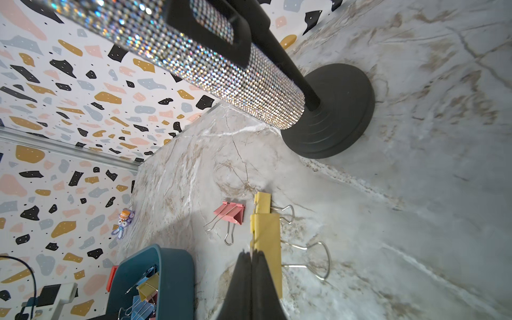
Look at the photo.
Operator: To move the box at (177,277) toward the frame edge it is already nearest, should the wrist yaw right or left?
Robot: Right
Operator: In a re-render with exponential distance fog, which would show stronger contrast, the yellow clip at (267,244) or the pink clip at (231,212)?
Robot: The yellow clip
Operator: Compared with the pink clip at (231,212), does the yellow clip at (267,244) need the focus ring turned more toward infinity?
Robot: No
